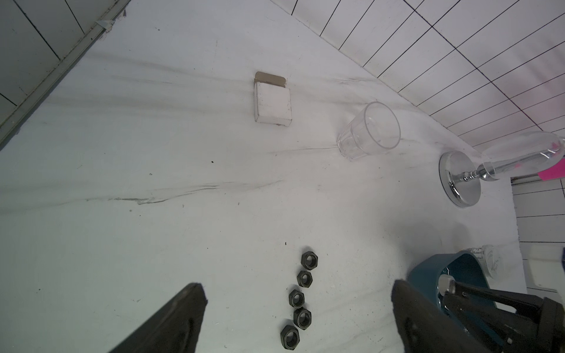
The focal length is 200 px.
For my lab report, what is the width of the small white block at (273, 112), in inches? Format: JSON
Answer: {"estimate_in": 2.5}
